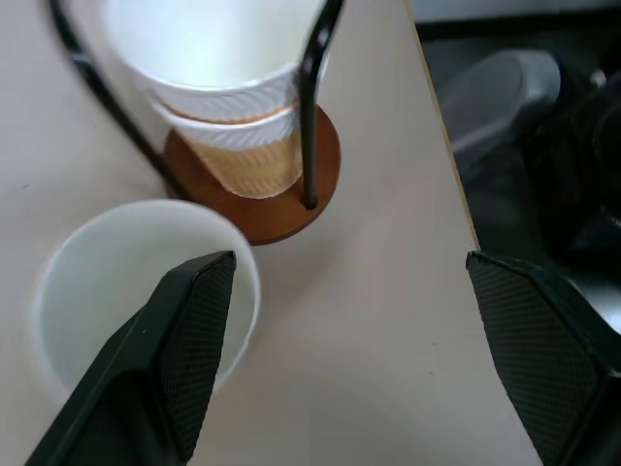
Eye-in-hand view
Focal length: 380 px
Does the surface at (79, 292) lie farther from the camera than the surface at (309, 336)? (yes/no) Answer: No
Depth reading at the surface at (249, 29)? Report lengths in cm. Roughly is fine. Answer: 17
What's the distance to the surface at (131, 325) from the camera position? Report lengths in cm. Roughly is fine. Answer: 7
